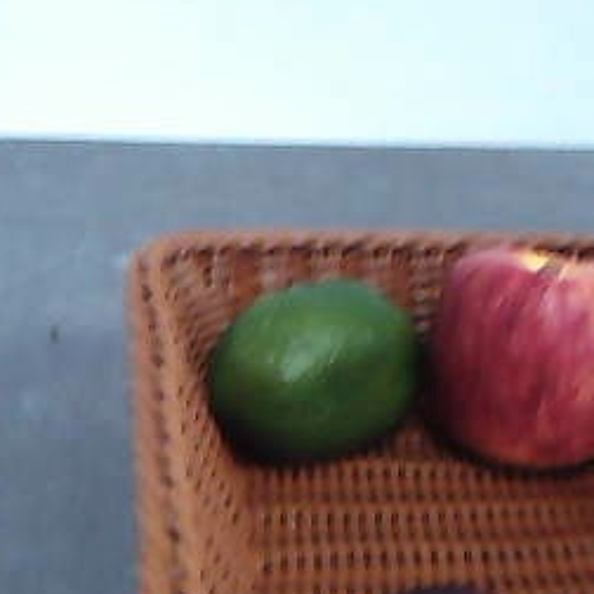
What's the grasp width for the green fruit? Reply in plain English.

Around 7.0cm across.

